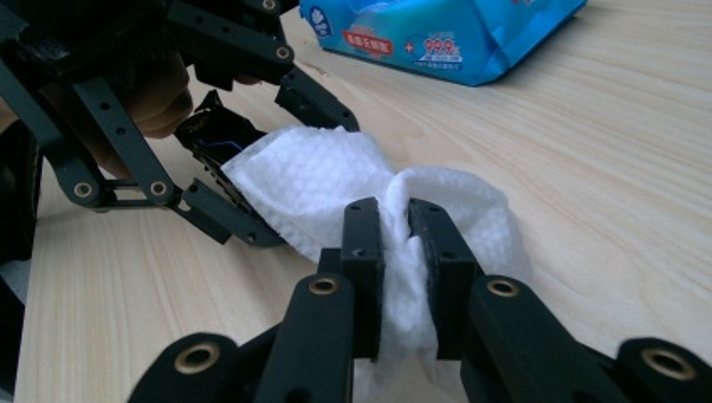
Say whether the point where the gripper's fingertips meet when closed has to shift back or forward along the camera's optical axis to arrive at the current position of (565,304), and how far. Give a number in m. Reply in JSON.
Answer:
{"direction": "forward", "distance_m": 0.023}

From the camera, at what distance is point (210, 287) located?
19.1 cm

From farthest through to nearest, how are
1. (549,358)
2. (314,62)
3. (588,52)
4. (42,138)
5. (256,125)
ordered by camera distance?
(314,62) → (256,125) → (588,52) → (42,138) → (549,358)

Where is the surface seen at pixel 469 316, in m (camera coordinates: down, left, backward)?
(0.022, -0.022, -0.070)

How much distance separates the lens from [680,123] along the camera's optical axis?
0.17 m

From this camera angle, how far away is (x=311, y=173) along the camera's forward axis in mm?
123

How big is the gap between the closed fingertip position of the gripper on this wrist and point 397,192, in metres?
0.01

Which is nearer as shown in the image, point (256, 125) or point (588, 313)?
point (588, 313)

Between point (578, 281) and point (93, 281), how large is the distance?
260mm

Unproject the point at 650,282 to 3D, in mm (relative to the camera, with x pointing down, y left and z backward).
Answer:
(30, -108, -132)

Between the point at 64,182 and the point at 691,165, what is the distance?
0.25m

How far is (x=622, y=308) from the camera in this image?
129 mm

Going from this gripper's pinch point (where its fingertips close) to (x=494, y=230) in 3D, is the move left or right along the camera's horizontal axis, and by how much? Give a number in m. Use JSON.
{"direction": "right", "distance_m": 0.033}

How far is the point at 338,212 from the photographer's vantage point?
0.11 m

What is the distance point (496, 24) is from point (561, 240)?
13.1cm

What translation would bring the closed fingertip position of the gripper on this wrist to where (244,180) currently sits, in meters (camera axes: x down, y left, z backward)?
(-0.014, 0.048, -0.016)

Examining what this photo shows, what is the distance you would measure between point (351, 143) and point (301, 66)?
0.24 meters

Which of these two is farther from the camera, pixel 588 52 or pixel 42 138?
pixel 588 52

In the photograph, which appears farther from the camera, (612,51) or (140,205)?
(612,51)

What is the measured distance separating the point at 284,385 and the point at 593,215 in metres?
0.16

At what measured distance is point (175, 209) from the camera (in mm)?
134

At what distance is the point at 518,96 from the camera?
0.22 meters

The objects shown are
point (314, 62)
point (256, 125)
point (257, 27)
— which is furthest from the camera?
point (314, 62)

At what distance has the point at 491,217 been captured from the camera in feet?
0.38

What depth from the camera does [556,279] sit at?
5.62 inches

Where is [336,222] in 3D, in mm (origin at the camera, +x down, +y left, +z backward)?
(6, 6, -110)

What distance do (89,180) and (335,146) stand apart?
3.29 inches
